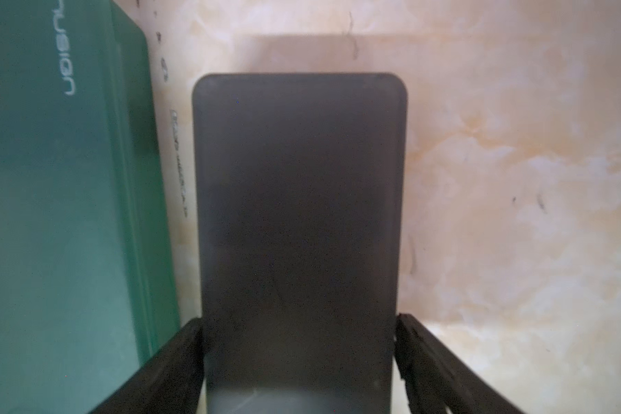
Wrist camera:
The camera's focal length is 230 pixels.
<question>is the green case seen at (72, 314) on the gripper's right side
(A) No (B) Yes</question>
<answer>A</answer>
